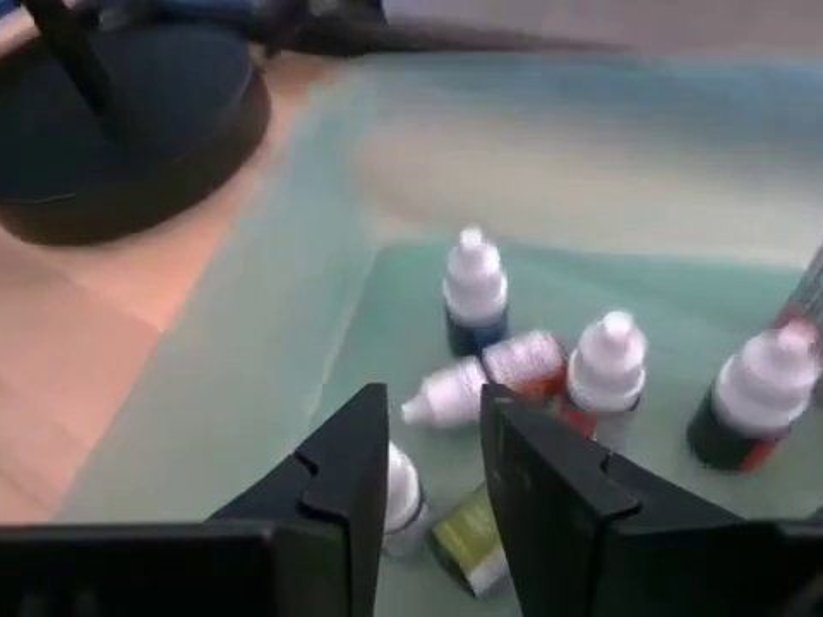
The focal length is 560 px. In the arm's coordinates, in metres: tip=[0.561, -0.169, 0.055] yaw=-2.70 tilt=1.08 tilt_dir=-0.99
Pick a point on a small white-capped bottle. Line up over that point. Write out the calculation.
Small white-capped bottle: at (760, 396)
Spot straight below the gripper: (470, 495)
Gap right in the image ≈ 0.068 m
Gap up in the image ≈ 0.008 m
Image right, in the arm's axes = (cos(yaw), sin(yaw)) = (cos(-2.70), sin(-2.70)) = (-0.904, -0.427)
Image up, in the arm's axes = (-sin(yaw), cos(yaw)) = (0.427, -0.904)
Move = gap right · image right + gap up · image up = 0.068 · (-0.904, -0.427) + 0.008 · (0.427, -0.904) = (-0.058, -0.036) m
New position = tip + move = (0.561, -0.169) + (-0.058, -0.036) = (0.503, -0.205) m
Distance to move = √((-0.058)² + (-0.036)²) = 0.068 m
Lined up before moving (within 0.02 m)? 0.068 ≥ 0.02, so no
